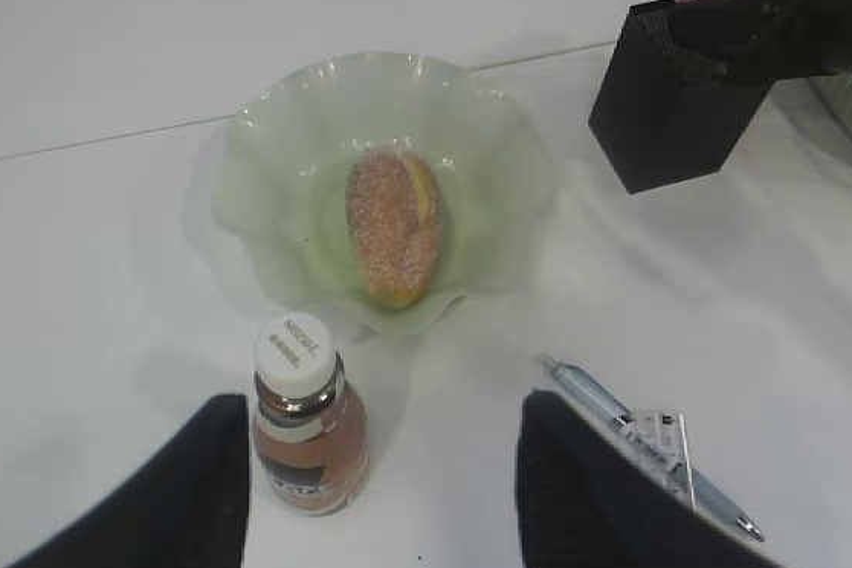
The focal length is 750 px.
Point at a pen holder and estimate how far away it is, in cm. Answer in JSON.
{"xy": [666, 119], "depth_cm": 47.3}
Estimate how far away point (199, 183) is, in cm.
54.5
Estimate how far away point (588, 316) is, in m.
0.483
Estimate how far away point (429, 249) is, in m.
0.459
